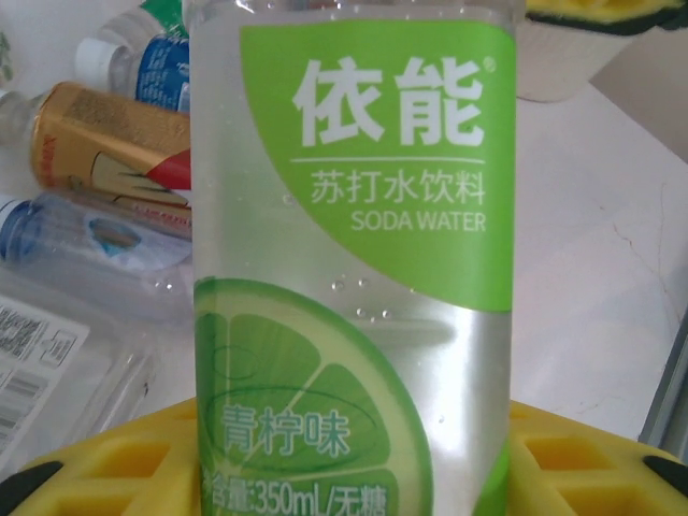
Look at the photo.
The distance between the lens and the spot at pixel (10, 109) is 22 cm.
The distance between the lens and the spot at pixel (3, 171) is 25 cm.
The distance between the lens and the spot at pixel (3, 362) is 17 cm.
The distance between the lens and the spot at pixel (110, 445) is 7 cm.
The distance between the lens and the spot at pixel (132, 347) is 19 cm.
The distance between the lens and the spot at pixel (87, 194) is 22 cm.
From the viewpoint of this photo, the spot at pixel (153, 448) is 7 cm away.
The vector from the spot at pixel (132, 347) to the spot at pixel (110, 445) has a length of 13 cm.
